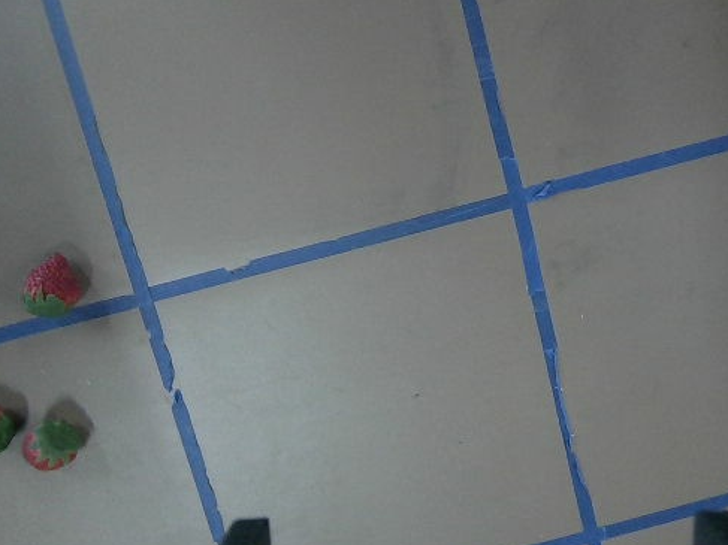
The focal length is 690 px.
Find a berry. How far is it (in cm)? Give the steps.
Location: (53, 287)
Endpoints: (35, 269), (67, 310)
Size in pixels = √((67 - 35)² + (310 - 269)²) = 52 px
Actual size ≈ 3.1 cm
Depth = focal length · actual size / size in pixels = 690 · 3.1 / 52 = 41.1 cm
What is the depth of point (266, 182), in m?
0.431
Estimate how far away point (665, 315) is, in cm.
45.8
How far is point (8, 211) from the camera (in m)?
0.426
